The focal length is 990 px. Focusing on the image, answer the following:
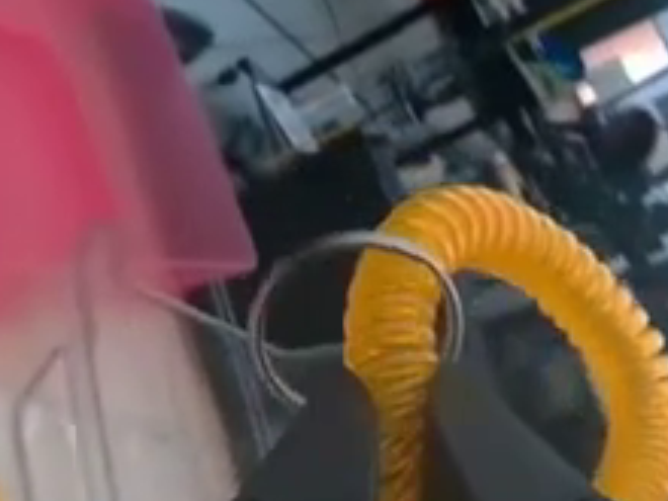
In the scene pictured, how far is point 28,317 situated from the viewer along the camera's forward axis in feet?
1.474

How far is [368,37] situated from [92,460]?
135.09 inches

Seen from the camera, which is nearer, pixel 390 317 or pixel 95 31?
pixel 390 317

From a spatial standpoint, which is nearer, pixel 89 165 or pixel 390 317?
pixel 390 317

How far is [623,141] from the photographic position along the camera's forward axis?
12.185ft

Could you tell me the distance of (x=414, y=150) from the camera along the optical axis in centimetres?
360.5

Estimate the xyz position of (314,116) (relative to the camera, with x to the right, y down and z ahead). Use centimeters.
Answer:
(-8.7, -53.8, 395.6)

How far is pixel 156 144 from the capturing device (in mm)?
573

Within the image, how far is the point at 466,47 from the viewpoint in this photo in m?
3.486

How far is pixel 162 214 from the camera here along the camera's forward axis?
564 millimetres

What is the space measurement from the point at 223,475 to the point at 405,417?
0.478 meters

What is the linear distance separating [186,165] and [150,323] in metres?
0.093

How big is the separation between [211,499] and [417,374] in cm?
45.1

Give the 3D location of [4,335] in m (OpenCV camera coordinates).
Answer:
(-0.146, 0.038, 0.429)

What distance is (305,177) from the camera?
2.773 metres

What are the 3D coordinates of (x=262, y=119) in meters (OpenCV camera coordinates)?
(-0.264, -0.472, 3.546)

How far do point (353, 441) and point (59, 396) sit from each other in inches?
15.27

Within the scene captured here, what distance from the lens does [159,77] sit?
581mm

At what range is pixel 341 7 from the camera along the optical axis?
5.338m

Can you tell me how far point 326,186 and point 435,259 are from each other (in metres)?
2.641
